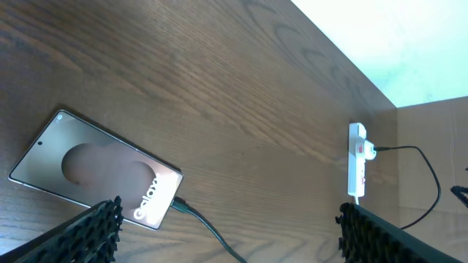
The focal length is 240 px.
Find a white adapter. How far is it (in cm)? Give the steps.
Position in the image: (361, 152)
Edges: (361, 196), (362, 125)
Size in the image = √((362 - 361)² + (196 - 125)²) = 71 px
True size ≈ 20.0 cm
Distance = focal length · true size / size in the image = 240 · 20.0 / 71 = 67.6 cm
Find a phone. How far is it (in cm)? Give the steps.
Position in the image: (80, 164)
Edges: (33, 142), (168, 208)
Size in the image = √((168 - 33)² + (208 - 142)²) = 150 px
True size ≈ 16.2 cm
Distance = focal length · true size / size in the image = 240 · 16.2 / 150 = 25.9 cm
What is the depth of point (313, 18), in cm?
61.4
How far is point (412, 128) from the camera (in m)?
0.965
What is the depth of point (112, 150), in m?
0.271
